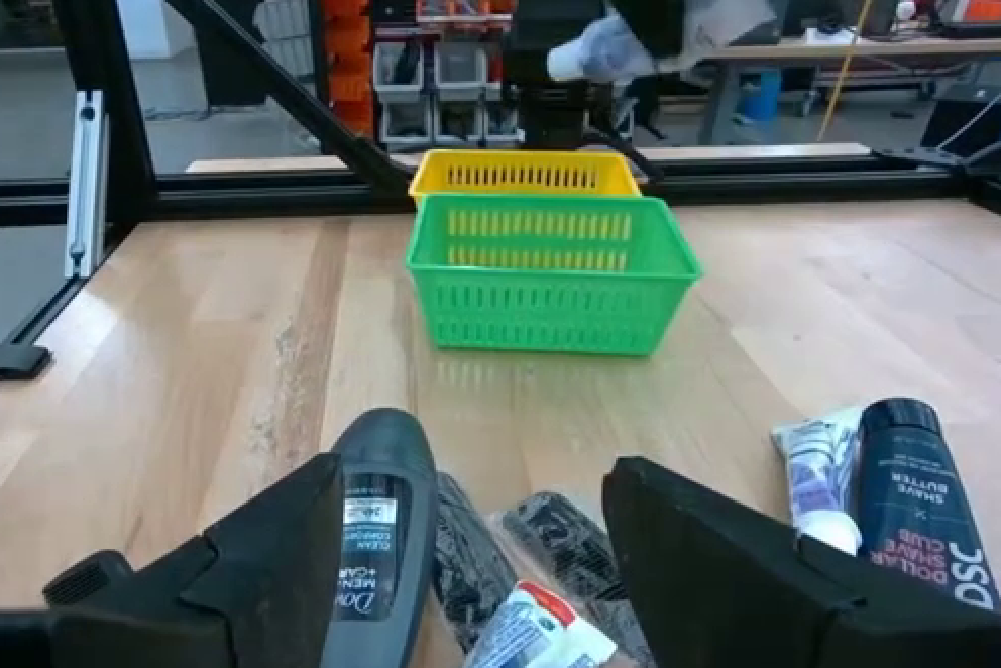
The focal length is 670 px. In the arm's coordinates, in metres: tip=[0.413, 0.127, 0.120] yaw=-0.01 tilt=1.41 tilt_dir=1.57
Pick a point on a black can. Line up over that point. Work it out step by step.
Black can: pixel (911, 503)
Where the gripper would land: below the picture
Offset right in the picture ≈ 0.171 m
Offset up in the picture ≈ 0.103 m
Picture right, in the arm's axes = (cos(yaw), sin(yaw)) = (cos(-0.01), sin(-0.01)) = (1.000, -0.010)
Picture up, in the arm's axes = (-sin(yaw), cos(yaw)) = (0.010, 1.000)
Move = offset right × picture right + offset up × picture up = 0.171 × (1.000, -0.010) + 0.103 × (0.010, 1.000) = (0.172, 0.101) m
New position = tip + move = (0.413, 0.127) + (0.172, 0.101) = (0.585, 0.228) m
Distance to move = √(0.172² + 0.101²) = 0.199 m
Lined up already (within 0.02 m)? 0.199 ≥ 0.02, so no
